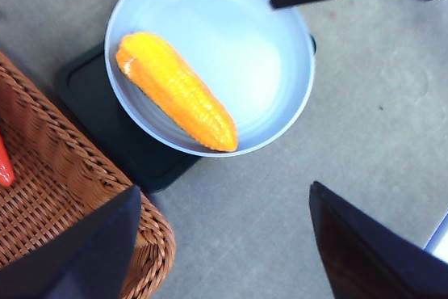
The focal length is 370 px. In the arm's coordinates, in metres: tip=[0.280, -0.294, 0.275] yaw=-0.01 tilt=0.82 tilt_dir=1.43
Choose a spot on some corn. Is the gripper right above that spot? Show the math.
Corn: at (175, 90)
Where the gripper would land: (190, 252)
Offset right in the image ≈ -0.023 m
Offset up in the image ≈ 0.128 m
Image right, in the arm's axes = (cos(yaw), sin(yaw)) = (cos(-0.01), sin(-0.01)) = (1.000, -0.010)
Image up, in the arm's axes = (-sin(yaw), cos(yaw)) = (0.010, 1.000)
Move = offset right × image right + offset up × image up = -0.023 × (1.000, -0.010) + 0.128 × (0.010, 1.000) = (-0.022, 0.128) m
New position = tip + move = (0.280, -0.294) + (-0.022, 0.128) = (0.258, -0.166) m
Distance to move = √((-0.022)² + 0.128²) = 0.130 m
Lined up (within 0.02 m)? 0.130 ≥ 0.02, so no
